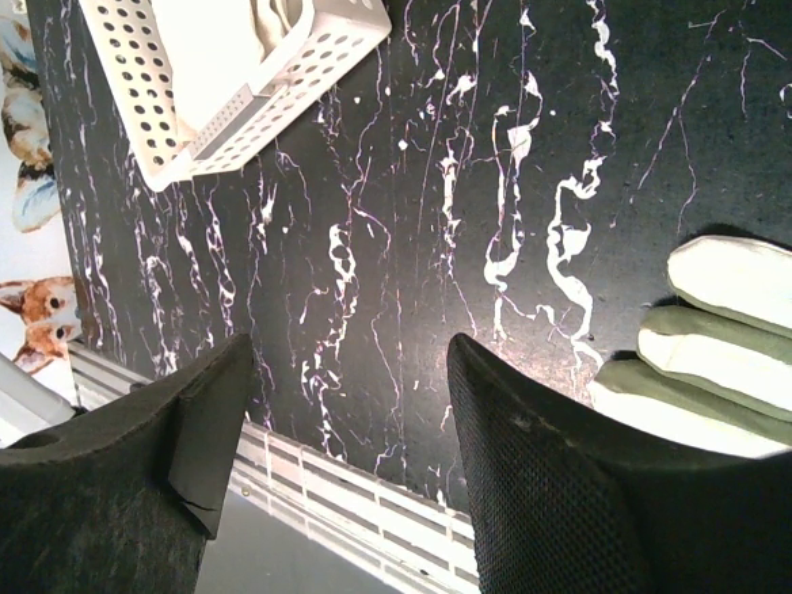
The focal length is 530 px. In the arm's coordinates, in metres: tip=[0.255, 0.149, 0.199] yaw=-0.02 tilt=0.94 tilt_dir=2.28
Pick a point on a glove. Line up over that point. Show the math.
Glove: pixel (708, 387)
Where the gripper would land: (586, 257)
Error right in the image ≈ 0.064 m
Error up in the image ≈ -0.054 m
Image right, in the arm's axes = (cos(yaw), sin(yaw)) = (cos(-0.02), sin(-0.02)) = (1.000, -0.020)
Image up, in the arm's axes = (-sin(yaw), cos(yaw)) = (0.020, 1.000)
Move = error right × image right + error up × image up = 0.064 × (1.000, -0.020) + (-0.054) × (0.020, 1.000) = (0.063, -0.055) m
New position = tip + move = (0.255, 0.149) + (0.063, -0.055) = (0.318, 0.094) m
Length of the move = √(0.063² + (-0.055)²) = 0.084 m
Lined up already (within 0.02 m)? 0.084 ≥ 0.02, so no
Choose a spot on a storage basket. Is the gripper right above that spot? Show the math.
Storage basket: pixel (341, 25)
Where the gripper would land: (586, 257)
Error right in the image ≈ -0.123 m
Error up in the image ≈ 0.122 m
Image right, in the arm's axes = (cos(yaw), sin(yaw)) = (cos(-0.02), sin(-0.02)) = (1.000, -0.020)
Image up, in the arm's axes = (-sin(yaw), cos(yaw)) = (0.020, 1.000)
Move = error right × image right + error up × image up = -0.123 × (1.000, -0.020) + 0.122 × (0.020, 1.000) = (-0.121, 0.124) m
New position = tip + move = (0.255, 0.149) + (-0.121, 0.124) = (0.134, 0.273) m
Length of the move = √((-0.121)² + 0.124²) = 0.173 m
Lined up (within 0.02 m)? 0.173 ≥ 0.02, so no
